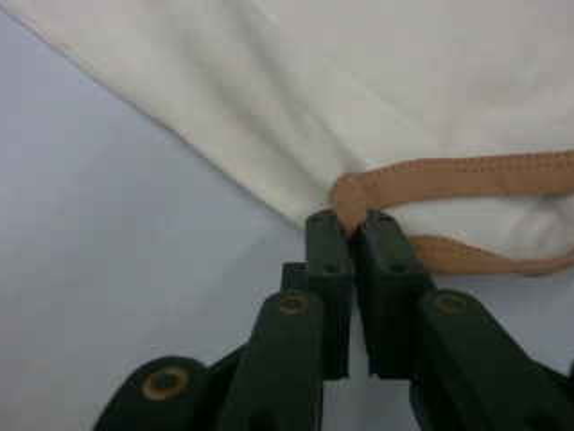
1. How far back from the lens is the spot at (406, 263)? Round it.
0.07 metres
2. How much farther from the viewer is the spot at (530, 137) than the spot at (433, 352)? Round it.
0.04 metres
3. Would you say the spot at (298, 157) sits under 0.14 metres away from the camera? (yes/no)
yes
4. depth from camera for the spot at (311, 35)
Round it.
0.11 metres
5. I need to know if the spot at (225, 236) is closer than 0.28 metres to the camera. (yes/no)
yes
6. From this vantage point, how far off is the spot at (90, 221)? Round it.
0.12 metres
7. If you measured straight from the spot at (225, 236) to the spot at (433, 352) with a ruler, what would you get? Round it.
0.07 metres
